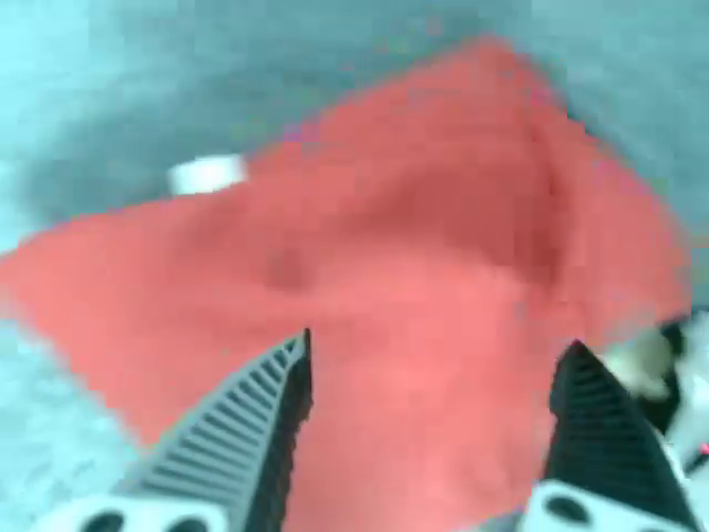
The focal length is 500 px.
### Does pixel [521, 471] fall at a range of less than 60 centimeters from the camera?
yes

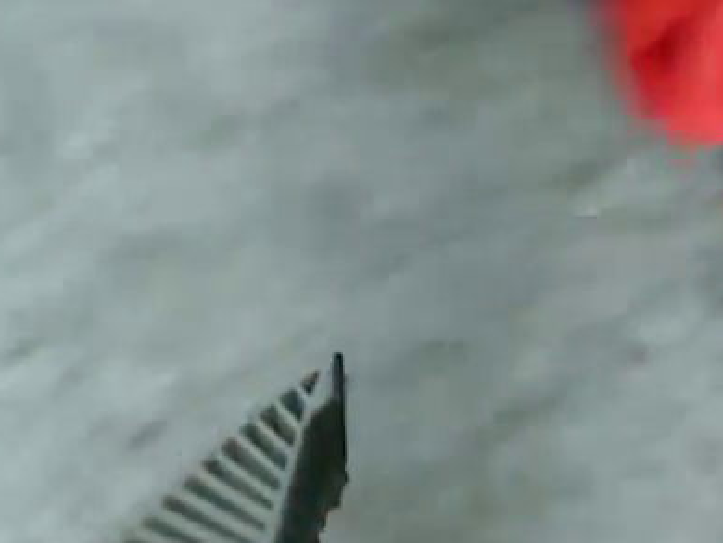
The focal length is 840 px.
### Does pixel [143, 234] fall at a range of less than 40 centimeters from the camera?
yes

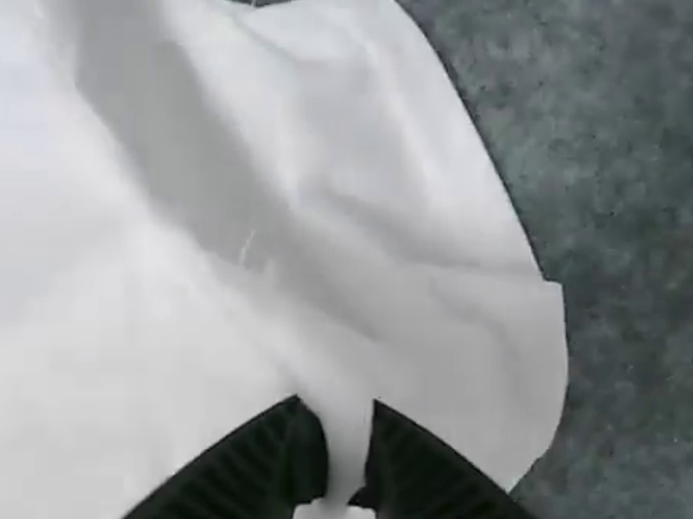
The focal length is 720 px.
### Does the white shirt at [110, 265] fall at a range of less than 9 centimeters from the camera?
no

